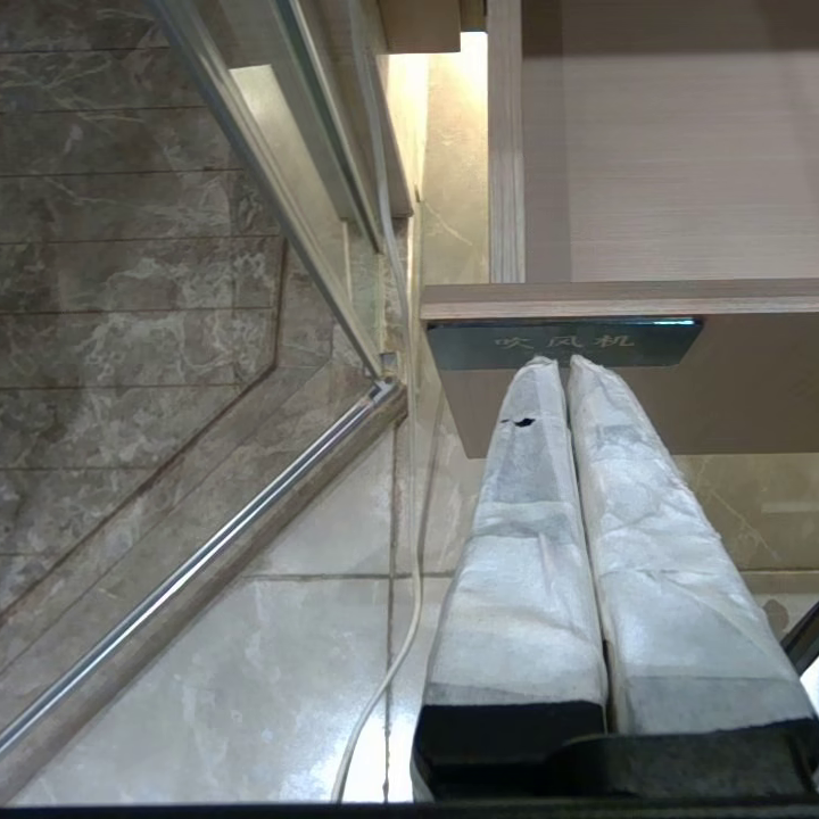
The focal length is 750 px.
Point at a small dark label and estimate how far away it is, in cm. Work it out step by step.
Pixel: (565, 340)
Edges: (431, 346), (694, 340)
Span in the image = sqrt((694 - 431)^2 + (346 - 340)^2) = 263 px
Real span: about 9.7 cm
Depth = focal length * real span / span in the image = 750 * 9.7 / 263 = 27.7 cm
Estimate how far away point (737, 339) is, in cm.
27.5
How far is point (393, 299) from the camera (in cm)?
67.9
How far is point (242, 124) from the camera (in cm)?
31.9
